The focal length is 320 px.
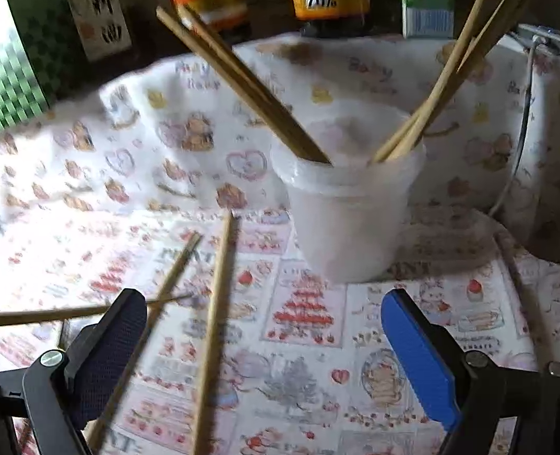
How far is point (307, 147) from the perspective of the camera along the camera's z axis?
20.5 cm

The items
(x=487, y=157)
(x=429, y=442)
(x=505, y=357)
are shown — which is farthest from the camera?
(x=487, y=157)

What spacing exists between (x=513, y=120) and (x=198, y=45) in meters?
0.251

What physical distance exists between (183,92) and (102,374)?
0.722 ft

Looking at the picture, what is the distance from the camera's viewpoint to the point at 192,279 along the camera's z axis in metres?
0.253

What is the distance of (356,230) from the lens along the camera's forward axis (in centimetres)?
19.3

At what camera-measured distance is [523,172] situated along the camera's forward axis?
0.726 feet

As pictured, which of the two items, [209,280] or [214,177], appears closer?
[209,280]

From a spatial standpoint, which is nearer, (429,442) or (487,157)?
(429,442)

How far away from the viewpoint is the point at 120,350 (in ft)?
0.281

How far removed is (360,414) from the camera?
15.9 cm

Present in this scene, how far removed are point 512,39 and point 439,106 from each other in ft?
0.434

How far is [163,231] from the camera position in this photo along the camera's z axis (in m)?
0.303

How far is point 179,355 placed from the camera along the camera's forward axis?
0.202 metres

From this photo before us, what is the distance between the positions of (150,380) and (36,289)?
0.182 meters

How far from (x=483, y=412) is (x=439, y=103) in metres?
0.149

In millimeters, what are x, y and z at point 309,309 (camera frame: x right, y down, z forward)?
(21, 58, 220)

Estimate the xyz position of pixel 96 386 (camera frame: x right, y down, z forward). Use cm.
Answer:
(-4.9, 4.5, 6.9)

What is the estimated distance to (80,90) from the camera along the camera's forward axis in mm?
247

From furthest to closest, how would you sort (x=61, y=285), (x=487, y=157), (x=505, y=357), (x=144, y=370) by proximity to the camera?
(x=61, y=285)
(x=487, y=157)
(x=144, y=370)
(x=505, y=357)

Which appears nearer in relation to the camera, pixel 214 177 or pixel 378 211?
pixel 378 211

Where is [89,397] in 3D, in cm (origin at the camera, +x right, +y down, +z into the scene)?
(-4.9, 4.6, 6.4)

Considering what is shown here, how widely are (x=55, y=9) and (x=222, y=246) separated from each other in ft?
0.946
